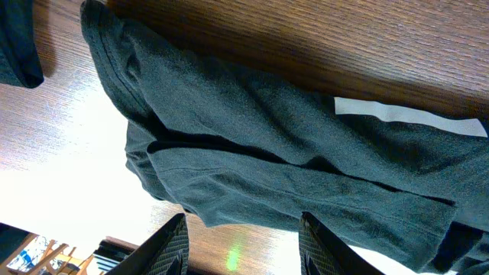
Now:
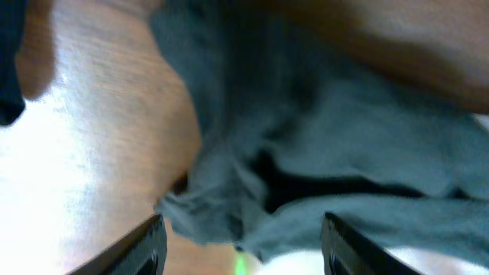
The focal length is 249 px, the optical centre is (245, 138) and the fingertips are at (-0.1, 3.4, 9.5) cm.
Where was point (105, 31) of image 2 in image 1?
[74, 34]
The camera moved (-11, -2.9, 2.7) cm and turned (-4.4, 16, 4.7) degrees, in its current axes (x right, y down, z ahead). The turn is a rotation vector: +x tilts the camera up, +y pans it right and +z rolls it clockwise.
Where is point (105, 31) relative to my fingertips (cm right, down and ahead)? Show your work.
Match in image 1: (74, 34)
Lens distortion: small
With the camera's turn undone = (74, 34) rotated by (4.4, -16, -4.7) degrees = (-82, -3)
Shift in x = -82 - 105 = -187 px
Pixels from centre = -82 - 245 = -327 px
Depth = (focal length * move right - pixels from centre * move ahead) / shift = (249 * (-11) - (-327) * 2.7) / (-187) = (-2739 - (-882.9)) / (-187) = -1856.1 / (-187) = 9.9 cm
Right of the camera = (x - centre x) * depth / focal length = (105 - 245) * 9.9 / 249 = -5.6 cm
Down from the camera = (y - centre y) * depth / focal length = (31 - 138) * 9.9 / 249 = -4.3 cm
From the fingertips = (right, down, depth) - fingertips = (-5.6, -4.3, 9.9) - (-0.1, 3.4, 9.5) = (-5.5, -7.7, 0.4) cm
Between the fingers? no
